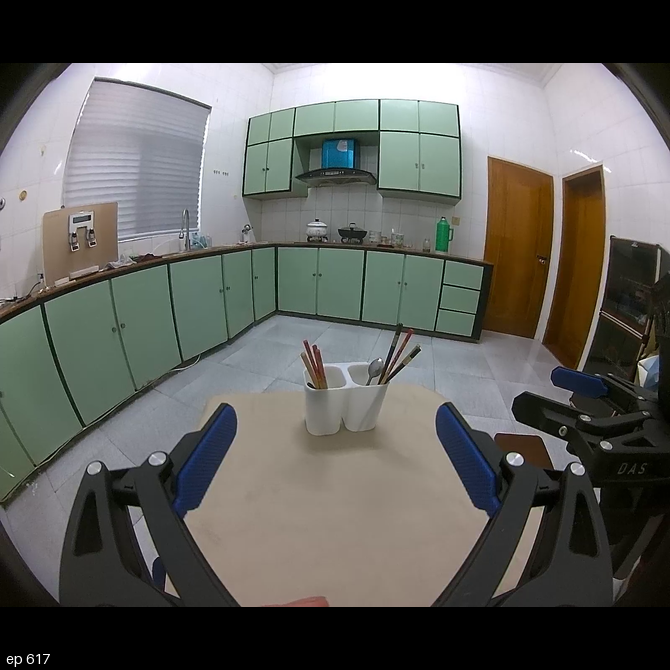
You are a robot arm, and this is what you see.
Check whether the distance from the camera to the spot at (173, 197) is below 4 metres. Yep
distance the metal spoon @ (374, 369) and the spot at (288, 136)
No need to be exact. 2.8 metres
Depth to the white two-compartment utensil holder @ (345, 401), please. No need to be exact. 0.4 metres
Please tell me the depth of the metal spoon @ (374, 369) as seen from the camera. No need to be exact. 0.5 metres
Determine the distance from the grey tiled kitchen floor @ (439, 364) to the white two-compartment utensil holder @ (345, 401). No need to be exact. 1.6 metres
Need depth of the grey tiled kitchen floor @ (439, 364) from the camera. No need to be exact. 1.8 metres
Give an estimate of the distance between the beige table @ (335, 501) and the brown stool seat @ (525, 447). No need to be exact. 0.8 metres
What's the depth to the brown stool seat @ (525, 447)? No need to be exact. 0.7 metres
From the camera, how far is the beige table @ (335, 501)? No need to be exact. 0.3 metres
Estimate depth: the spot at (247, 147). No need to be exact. 2.3 metres
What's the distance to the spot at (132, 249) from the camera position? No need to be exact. 1.4 metres
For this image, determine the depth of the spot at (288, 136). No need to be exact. 2.1 metres
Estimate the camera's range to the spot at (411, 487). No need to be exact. 0.4 metres
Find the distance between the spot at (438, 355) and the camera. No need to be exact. 2.0 metres
